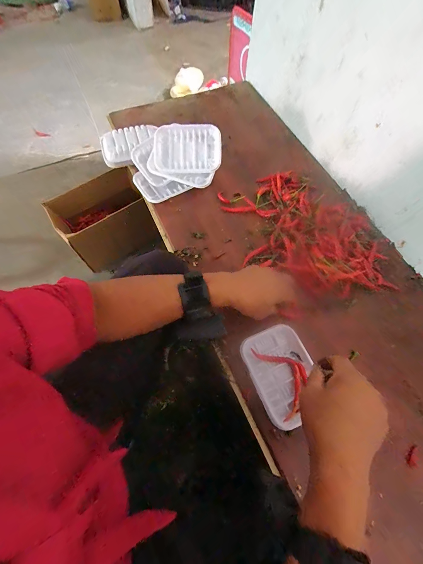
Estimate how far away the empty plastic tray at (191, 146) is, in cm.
53.9
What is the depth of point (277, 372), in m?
0.39
